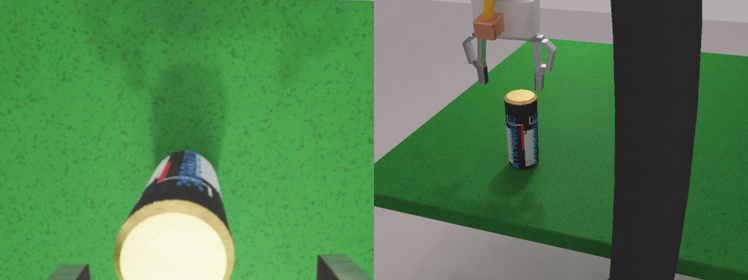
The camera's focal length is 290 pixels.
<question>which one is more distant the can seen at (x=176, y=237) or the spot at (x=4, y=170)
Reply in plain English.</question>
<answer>In this photo, of the can seen at (x=176, y=237) and the spot at (x=4, y=170), the more distant one is the spot at (x=4, y=170).</answer>
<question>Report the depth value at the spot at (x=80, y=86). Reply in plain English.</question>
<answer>Relative to the camera, the spot at (x=80, y=86) sits at a depth of 24.9 cm.</answer>
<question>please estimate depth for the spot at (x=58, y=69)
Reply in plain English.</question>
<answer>From the viewpoint of this photo, the spot at (x=58, y=69) is 24.7 cm away.</answer>
